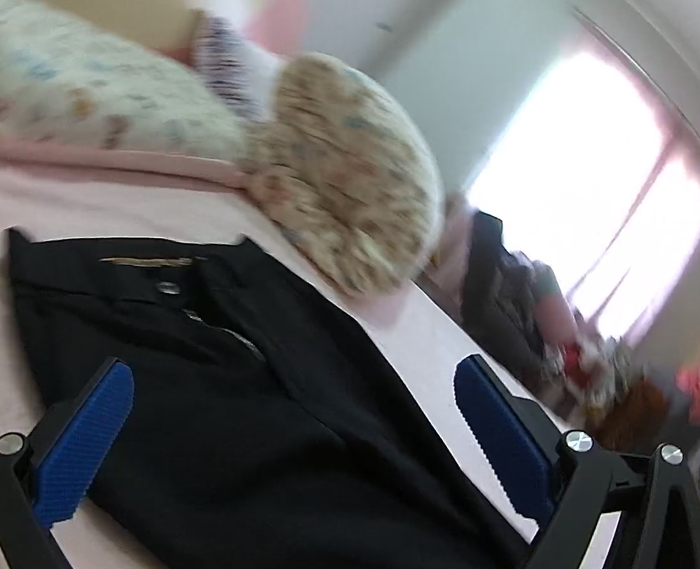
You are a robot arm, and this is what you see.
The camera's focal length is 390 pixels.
Q: Depth of the pillow at (87,92) from the viewer? No need to be exact.
A: 0.30 m
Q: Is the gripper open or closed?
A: Open.
Q: Need depth of the point at (27,18) from the camera. No need to be exact.
A: 0.27 m
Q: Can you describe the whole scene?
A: A gripper with blue pads is held over a bed with a pale pink sheet, where a black garment with a zipper and a button is laid out. Patterned pillows or cushions sit at the far end of the bed. To the right, a bright window with pinkish curtains lights the room, and a blurry pile of assorted items sits below it.
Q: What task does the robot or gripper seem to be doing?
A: Probably picking up or folding clothing.
Q: Along the camera's optical axis, how much farther is the point at (445,143) than the point at (84,322)? No need to be exact.
A: 2.15 m
Q: How much is the distance from the point at (559,251) to the pillow at (87,92)? No need to be exact.
A: 2.53 m
